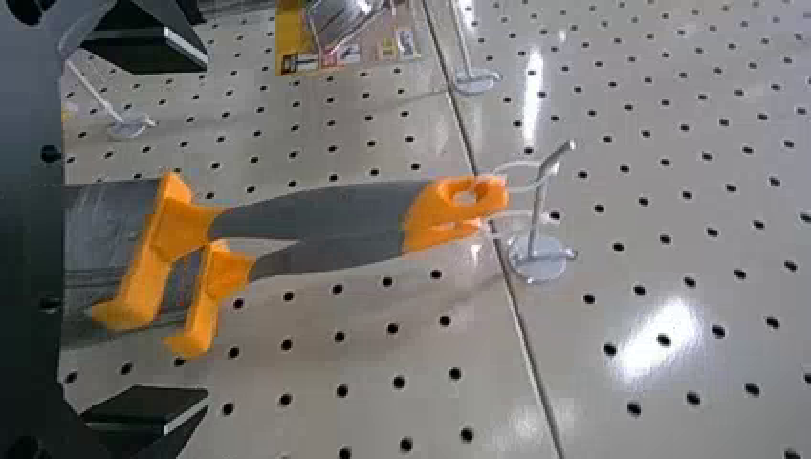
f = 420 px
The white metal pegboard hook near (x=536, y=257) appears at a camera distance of 243 millimeters.
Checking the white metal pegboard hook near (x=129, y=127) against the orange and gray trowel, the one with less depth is the orange and gray trowel.
